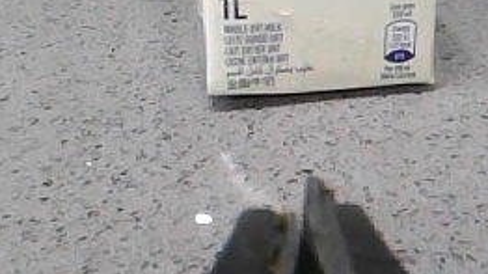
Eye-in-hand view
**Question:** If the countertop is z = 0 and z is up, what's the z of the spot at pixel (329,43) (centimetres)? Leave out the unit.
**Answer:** 2.2

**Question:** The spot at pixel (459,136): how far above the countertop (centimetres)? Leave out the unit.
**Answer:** 0.0

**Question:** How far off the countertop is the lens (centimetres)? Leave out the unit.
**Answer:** 14.8

